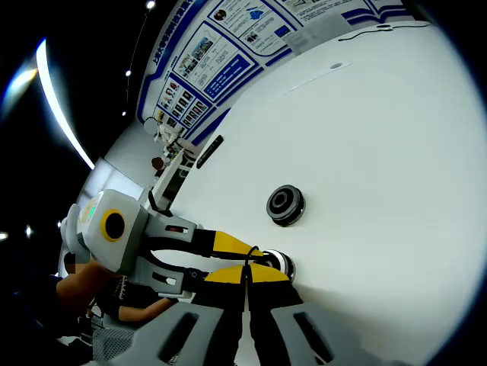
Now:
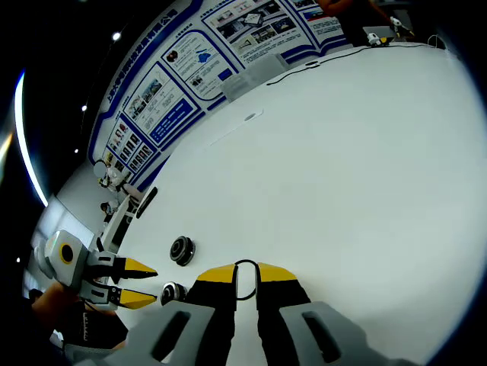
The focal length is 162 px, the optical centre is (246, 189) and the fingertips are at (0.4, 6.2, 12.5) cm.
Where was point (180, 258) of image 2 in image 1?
[288, 216]
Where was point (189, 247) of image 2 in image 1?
[300, 201]
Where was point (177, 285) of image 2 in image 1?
[283, 254]
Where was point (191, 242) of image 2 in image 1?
[301, 195]
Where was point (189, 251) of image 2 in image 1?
[299, 206]
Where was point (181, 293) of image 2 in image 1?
[289, 264]
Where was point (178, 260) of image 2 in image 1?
[283, 218]
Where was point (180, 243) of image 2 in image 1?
[288, 195]
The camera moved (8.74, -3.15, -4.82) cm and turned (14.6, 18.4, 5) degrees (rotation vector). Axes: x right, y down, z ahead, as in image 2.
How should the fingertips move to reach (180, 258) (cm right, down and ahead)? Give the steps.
Same point in image 1: (288, 216)
Lens distortion: too large to triangulate
Estimated depth ≈ 19.8 cm
Right of the camera ≈ -9.2 cm
Down from the camera ≈ 9.7 cm
From the fingertips = (right, down, depth) − fingertips = (-9.2, 9.7, 19.8) − (0.4, 6.2, 12.5) = (-9.6, 3.5, 7.3) cm
Between the fingers? no
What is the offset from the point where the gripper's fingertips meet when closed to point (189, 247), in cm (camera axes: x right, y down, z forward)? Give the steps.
Same point in image 1: (300, 201)
Lens distortion: too large to triangulate
Estimated depth ≈ 20.8 cm
Right of the camera ≈ -8.1 cm
Down from the camera ≈ 8.2 cm
From the fingertips = (right, down, depth) − fingertips = (-8.1, 8.2, 20.8) − (0.4, 6.2, 12.5) = (-8.5, 2.0, 8.3) cm
Between the fingers? no
